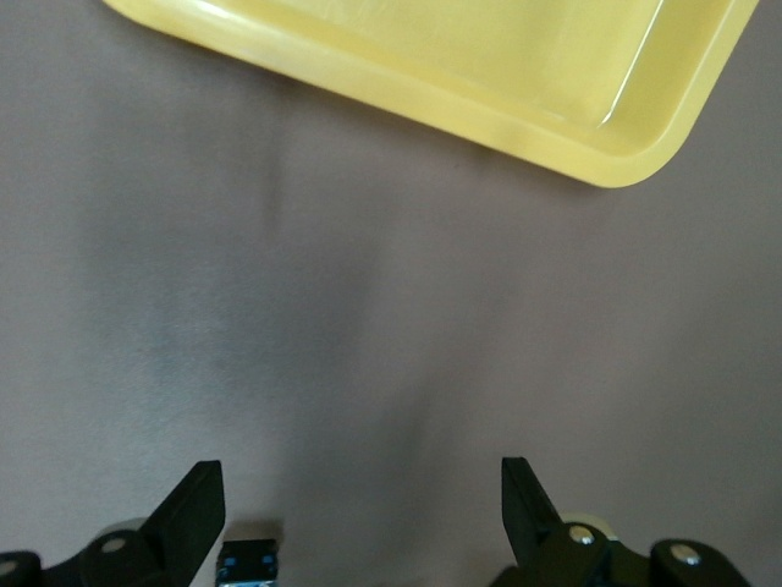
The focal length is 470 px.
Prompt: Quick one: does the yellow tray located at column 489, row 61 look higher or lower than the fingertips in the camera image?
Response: Higher.

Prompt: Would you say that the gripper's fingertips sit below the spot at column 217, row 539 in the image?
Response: No.

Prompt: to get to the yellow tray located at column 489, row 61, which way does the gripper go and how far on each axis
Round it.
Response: Right: 5 cm, then up: 16 cm, then forward: 7 cm.

